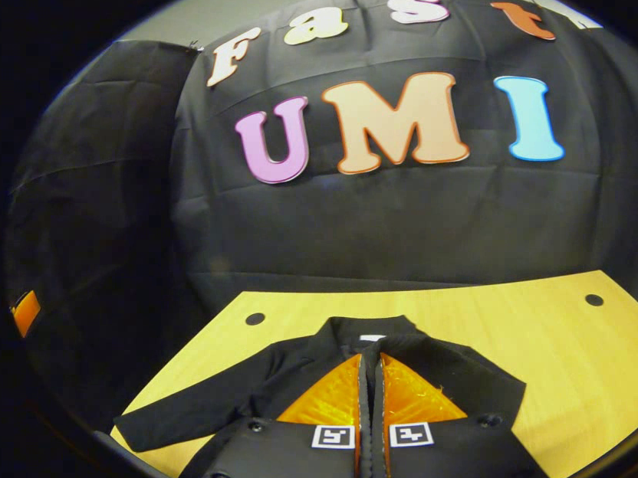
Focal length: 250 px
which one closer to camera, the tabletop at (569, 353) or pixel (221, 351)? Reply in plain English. Between the tabletop at (569, 353) and pixel (221, 351), the one closer to the camera is the tabletop at (569, 353).
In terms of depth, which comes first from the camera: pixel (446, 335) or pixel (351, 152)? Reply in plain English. Comparing pixel (446, 335) and pixel (351, 152), the smaller distance from the camera belongs to pixel (446, 335).
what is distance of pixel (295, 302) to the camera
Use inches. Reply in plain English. In this image, the depth of pixel (295, 302) is roughly 26.1 inches.
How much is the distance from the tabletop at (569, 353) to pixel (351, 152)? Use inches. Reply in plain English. The distance separating the tabletop at (569, 353) and pixel (351, 152) is roughly 29.1 inches.
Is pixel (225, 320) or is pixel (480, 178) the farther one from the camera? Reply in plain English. Of pixel (225, 320) and pixel (480, 178), the more remote from the camera is pixel (225, 320).
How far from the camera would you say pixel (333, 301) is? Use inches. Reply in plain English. Pixel (333, 301) appears at a camera distance of 24.6 inches.
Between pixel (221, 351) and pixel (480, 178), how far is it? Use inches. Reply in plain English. The straight-line distance between pixel (480, 178) and pixel (221, 351) is 30.8 inches.
